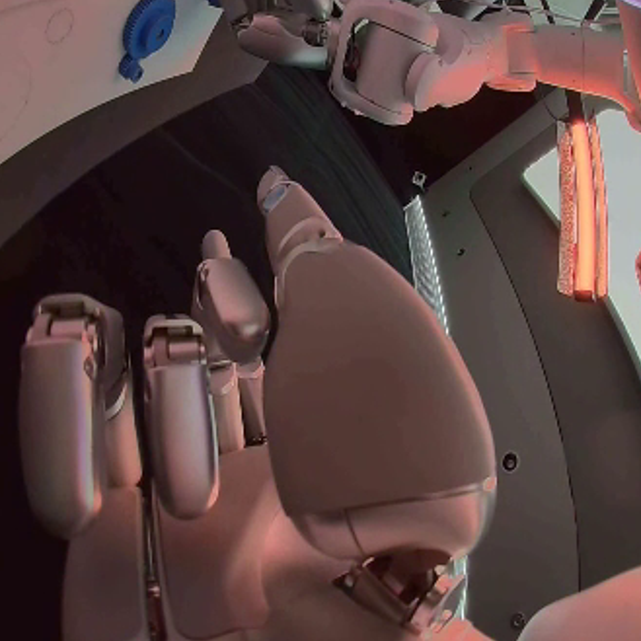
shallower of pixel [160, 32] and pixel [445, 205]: Pixel [160, 32]
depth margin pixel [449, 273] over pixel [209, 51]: 1547 millimetres
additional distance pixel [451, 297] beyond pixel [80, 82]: 1617 millimetres
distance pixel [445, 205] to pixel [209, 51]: 2396 millimetres
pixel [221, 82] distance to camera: 446 millimetres
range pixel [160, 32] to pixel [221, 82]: 352 millimetres
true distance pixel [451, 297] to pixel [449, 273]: 190 millimetres
